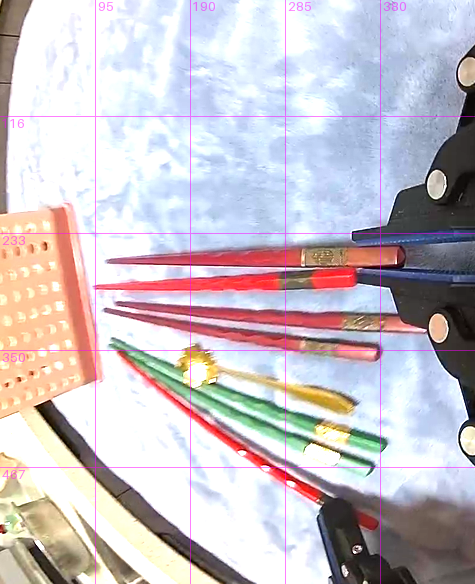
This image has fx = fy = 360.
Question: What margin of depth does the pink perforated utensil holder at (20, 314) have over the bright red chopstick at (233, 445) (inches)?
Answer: Roughly 2.3 inches

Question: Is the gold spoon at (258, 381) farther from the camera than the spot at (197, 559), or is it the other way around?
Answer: The spot at (197, 559)

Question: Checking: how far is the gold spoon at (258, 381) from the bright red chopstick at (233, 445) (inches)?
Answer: Roughly 2.2 inches

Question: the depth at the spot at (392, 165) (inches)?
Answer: Roughly 5.1 inches

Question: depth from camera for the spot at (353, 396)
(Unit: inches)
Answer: Roughly 6.8 inches

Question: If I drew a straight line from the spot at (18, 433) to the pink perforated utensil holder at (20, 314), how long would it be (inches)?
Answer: Roughly 26.4 inches

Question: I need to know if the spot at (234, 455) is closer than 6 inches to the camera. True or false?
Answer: False

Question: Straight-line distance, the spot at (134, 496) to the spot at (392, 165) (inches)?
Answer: Roughly 22.8 inches

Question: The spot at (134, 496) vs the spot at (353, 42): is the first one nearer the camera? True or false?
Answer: False

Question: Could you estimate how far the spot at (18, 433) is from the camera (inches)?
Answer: Roughly 29.4 inches

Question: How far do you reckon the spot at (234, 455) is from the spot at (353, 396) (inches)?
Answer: Roughly 4.6 inches

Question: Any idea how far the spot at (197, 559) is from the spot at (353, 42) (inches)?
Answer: Roughly 21.6 inches

